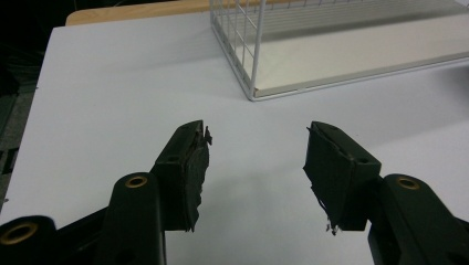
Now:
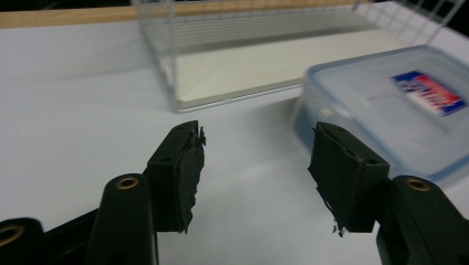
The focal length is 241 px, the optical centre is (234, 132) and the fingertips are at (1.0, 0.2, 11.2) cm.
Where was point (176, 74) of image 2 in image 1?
[256, 62]
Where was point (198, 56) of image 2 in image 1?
[270, 45]
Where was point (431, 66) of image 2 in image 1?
out of view
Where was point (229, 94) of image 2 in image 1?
[303, 84]
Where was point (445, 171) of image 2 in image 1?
out of view
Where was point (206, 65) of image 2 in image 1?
[279, 54]
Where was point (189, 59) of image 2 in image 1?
[264, 47]
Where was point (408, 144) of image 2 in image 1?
out of view
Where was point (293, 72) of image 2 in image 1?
[368, 62]
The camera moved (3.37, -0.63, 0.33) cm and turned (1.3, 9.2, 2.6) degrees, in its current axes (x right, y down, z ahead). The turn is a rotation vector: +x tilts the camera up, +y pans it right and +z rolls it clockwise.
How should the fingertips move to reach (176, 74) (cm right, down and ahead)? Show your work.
Match in image 1: (256, 62)
Lens distortion: small
With the camera's turn undone = (256, 62) rotated by (-1.3, -9.2, -2.6) degrees = (214, 68)
Parallax in x = 214 − 176 = 38 px
Pixels from centre = 214 − 234 = -20 px
Depth = (focal length × move right − pixels from centre × move ahead) ÷ parallax = (241 × 3.37 − (-20) × 0.33) ÷ 38 = (812.17 − (-6.6)) ÷ 38 = 818.77 ÷ 38 = 21.5 cm
Right of the camera = (x − centre x) × depth ÷ focal length = (176 − 234) × 21.5 ÷ 241 = -5.2 cm
Down from the camera = (y − centre y) × depth ÷ focal length = (74 − 132) × 21.5 ÷ 241 = -5.2 cm
Offset = (right, down, depth) − fingertips = (-5.2, -5.2, 21.5) − (1.0, 0.2, 11.2) = (-6.2, -5.4, 10.3) cm
Would the fingertips close on that exact spot? no
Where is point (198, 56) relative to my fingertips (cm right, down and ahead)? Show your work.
Match in image 1: (270, 45)
Lens distortion: small
With the camera's turn undone = (270, 45) rotated by (-1.3, -9.2, -2.6) degrees = (227, 51)
Parallax in x = 227 − 198 = 29 px
Pixels from centre = 227 − 234 = -7 px
Depth = (focal length × move right − pixels from centre × move ahead) ÷ parallax = (241 × 3.37 − (-7) × 0.33) ÷ 29 = (812.17 − (-2.31)) ÷ 29 = 814.48 ÷ 29 = 28.1 cm
Right of the camera = (x − centre x) × depth ÷ focal length = (198 − 234) × 28.1 ÷ 241 = -4.2 cm
Down from the camera = (y − centre y) × depth ÷ focal length = (56 − 132) × 28.1 ÷ 241 = -8.9 cm
Offset = (right, down, depth) − fingertips = (-4.2, -8.9, 28.1) − (1.0, 0.2, 11.2) = (-5.2, -9.1, 16.9) cm
Would the fingertips close on that exact spot? no
